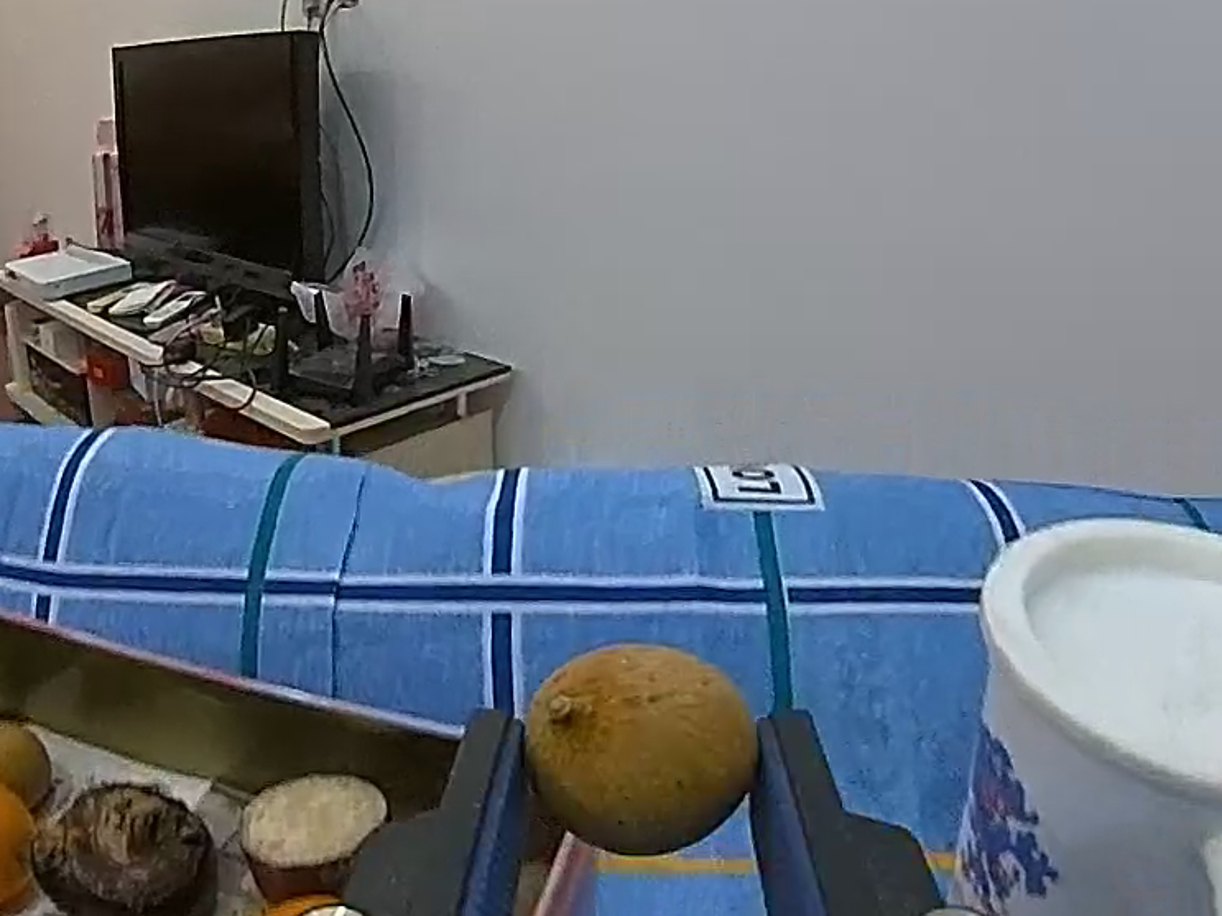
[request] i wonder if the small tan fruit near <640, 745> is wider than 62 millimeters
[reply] no
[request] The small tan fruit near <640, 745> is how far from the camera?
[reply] roughly 108 millimeters
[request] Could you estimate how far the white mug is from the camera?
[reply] roughly 168 millimeters
